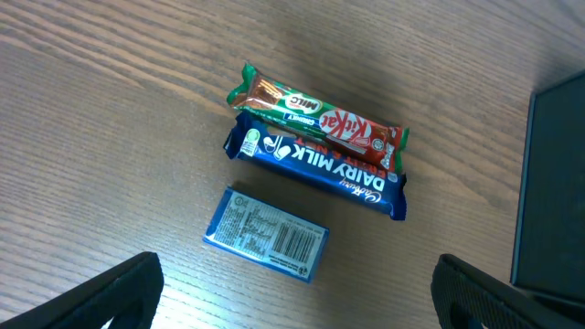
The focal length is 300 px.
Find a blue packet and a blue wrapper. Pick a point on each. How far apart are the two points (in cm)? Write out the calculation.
Blue packet: pixel (252, 229), depth ~ 19.5 cm
Blue wrapper: pixel (293, 156), depth ~ 21.5 cm
Gap across the image ~ 5.6 cm
Depth gap = 21.5 - 19.5 = 2.0 cm
Total distance = sqrt(gap across the image**2 + depth gap**2) = sqrt(5.6**2 + 2.0**2) = 5.9 cm
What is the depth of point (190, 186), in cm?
21.7
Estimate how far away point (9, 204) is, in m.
0.20
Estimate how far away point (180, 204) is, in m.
0.21
